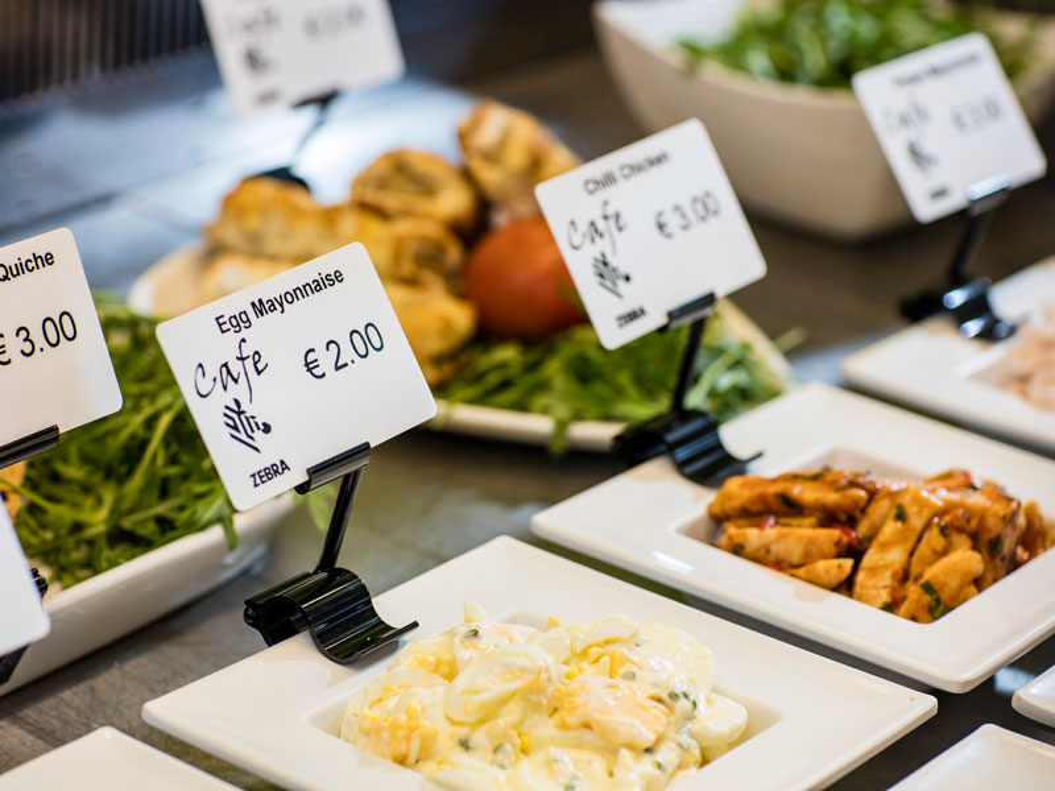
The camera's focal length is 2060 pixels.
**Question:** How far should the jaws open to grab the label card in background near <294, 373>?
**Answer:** About 8.2 centimeters.

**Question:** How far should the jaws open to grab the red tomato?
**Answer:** About 5.6 centimeters.

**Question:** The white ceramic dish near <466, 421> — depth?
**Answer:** About 93.0 centimeters.

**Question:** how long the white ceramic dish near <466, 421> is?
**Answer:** About 31.5 centimeters.

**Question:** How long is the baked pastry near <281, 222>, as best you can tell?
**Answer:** About 7.5 centimeters.

